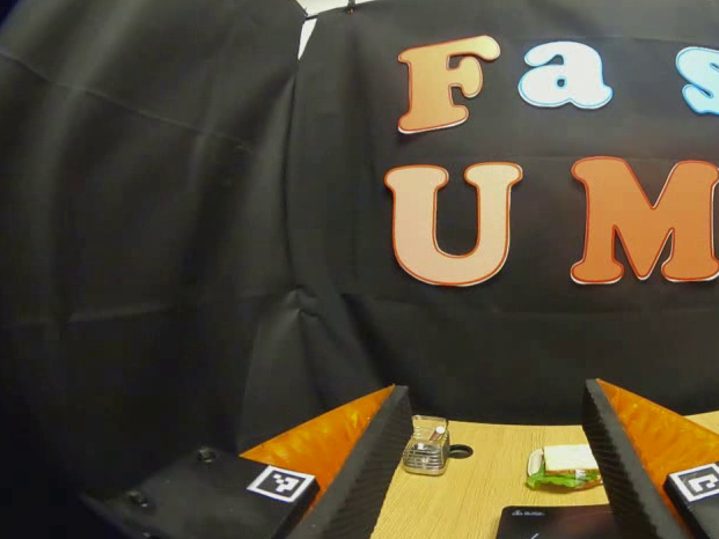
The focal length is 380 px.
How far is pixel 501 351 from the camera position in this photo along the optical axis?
74.5 cm

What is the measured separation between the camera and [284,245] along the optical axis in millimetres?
862

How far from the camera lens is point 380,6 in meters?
0.810

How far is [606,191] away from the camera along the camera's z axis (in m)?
0.593

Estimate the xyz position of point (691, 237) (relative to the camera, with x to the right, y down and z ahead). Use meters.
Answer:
(0.647, -0.052, 0.512)

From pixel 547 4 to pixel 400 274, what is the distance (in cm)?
84.9

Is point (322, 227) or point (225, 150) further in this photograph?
point (322, 227)

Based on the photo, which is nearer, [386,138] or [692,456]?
[692,456]

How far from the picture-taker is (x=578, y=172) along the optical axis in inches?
24.26

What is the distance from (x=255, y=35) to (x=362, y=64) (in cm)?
31.2

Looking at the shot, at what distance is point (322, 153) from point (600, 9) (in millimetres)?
809

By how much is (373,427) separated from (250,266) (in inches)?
27.10

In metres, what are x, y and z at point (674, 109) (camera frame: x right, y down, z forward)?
(0.632, -0.379, 0.490)

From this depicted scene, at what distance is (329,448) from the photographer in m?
0.103

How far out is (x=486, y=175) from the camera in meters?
0.709

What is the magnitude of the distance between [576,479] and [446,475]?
22.1cm

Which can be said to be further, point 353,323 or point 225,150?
point 353,323

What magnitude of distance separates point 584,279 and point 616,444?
67.7 centimetres

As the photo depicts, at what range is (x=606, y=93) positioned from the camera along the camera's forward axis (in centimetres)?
56.6

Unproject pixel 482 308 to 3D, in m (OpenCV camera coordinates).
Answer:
(0.255, 0.097, 0.752)

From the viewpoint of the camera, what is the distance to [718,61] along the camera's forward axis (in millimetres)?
400
